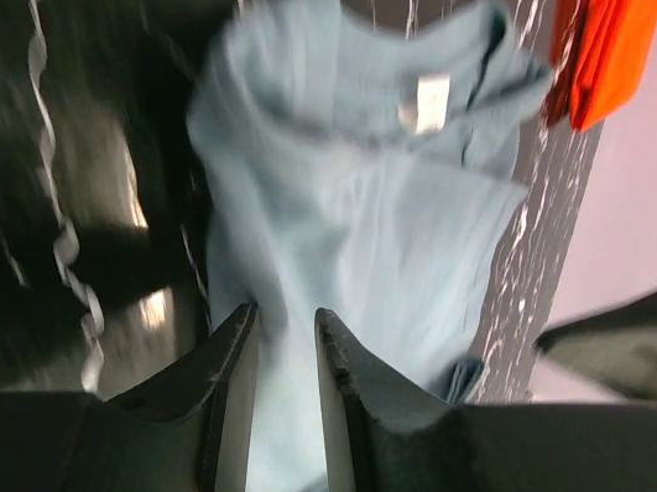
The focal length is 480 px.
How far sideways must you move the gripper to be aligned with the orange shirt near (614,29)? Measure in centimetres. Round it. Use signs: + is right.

27

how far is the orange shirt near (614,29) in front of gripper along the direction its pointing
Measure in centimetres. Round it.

32

